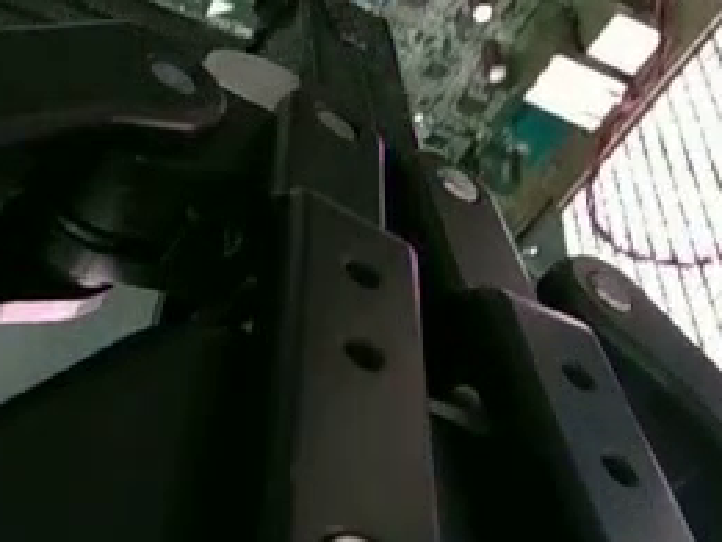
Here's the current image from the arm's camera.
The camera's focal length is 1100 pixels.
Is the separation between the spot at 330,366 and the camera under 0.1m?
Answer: Yes.
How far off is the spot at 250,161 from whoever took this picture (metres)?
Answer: 0.121m.
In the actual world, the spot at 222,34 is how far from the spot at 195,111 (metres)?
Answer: 0.217m.
